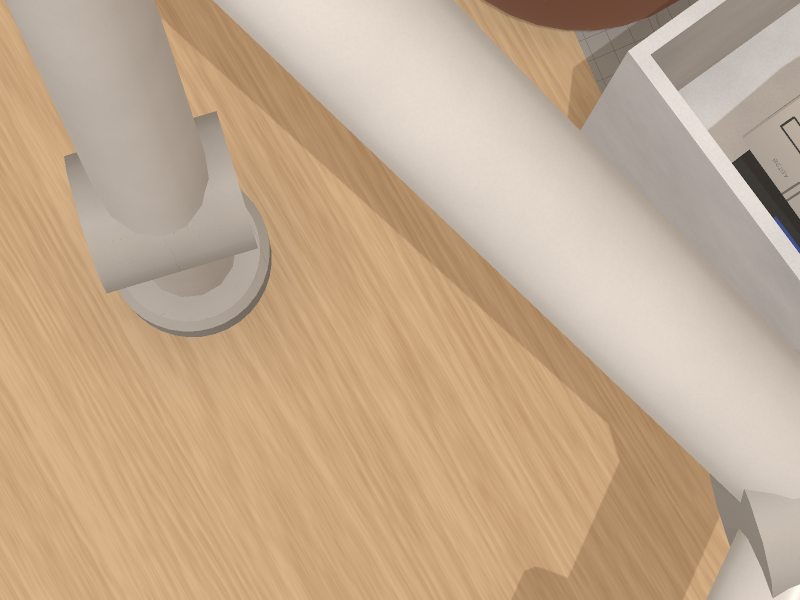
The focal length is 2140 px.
front-most of point column 590, row 372, point column 397, row 146: point column 397, row 146
point column 433, row 127/point column 90, row 415 closer to camera: point column 433, row 127
range to point column 725, row 148: 967 mm
point column 622, row 147 depth (from camera): 849 mm
camera depth of point column 766, row 112: 969 mm
point column 766, row 112 / point column 90, row 415 distance: 333 mm
